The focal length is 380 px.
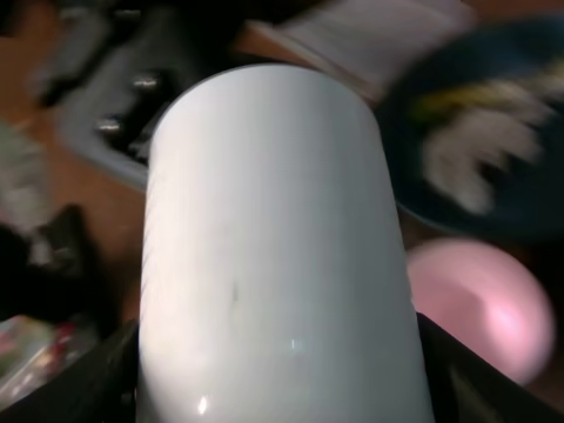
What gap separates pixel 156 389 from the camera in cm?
6.9

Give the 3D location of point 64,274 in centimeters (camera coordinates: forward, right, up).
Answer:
(49.2, -28.8, -8.3)

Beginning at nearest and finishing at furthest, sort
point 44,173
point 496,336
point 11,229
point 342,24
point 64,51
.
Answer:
point 64,51
point 496,336
point 11,229
point 342,24
point 44,173

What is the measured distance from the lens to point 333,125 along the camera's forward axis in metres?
0.089

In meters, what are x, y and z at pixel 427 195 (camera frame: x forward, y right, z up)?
(0.313, 0.117, 0.013)

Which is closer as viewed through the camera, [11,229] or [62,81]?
[62,81]

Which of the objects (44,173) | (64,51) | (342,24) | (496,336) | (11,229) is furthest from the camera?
(44,173)

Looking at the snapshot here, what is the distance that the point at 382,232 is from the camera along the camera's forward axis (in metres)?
0.085

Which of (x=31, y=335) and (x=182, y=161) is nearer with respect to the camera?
(x=182, y=161)

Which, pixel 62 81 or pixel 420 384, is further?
pixel 62 81

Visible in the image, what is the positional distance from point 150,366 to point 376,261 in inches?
1.94

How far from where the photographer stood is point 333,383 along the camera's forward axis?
0.064 meters

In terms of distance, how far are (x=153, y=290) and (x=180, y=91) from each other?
8.1 centimetres

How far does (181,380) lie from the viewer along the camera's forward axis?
0.218 feet

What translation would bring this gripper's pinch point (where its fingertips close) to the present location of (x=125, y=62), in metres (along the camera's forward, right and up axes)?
(0.040, -0.053, 0.088)

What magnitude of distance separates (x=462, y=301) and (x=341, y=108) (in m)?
0.159

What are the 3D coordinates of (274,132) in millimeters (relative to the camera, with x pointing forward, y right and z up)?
(83, -2, 17)

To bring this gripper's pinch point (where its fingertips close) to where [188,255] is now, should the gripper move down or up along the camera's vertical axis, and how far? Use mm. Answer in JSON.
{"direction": "up", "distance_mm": 26}

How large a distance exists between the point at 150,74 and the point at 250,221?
0.086 m

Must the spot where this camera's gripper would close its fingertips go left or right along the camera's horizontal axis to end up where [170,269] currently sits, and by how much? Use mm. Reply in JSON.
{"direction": "left", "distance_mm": 19}

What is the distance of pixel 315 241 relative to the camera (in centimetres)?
7.4

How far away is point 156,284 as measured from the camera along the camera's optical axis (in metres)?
0.078

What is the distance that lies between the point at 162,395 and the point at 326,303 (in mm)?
34

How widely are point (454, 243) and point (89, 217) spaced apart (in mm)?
536

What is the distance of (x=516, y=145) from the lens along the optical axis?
11.37 inches

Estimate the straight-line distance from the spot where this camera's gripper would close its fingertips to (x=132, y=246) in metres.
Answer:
0.447

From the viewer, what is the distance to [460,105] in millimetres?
308
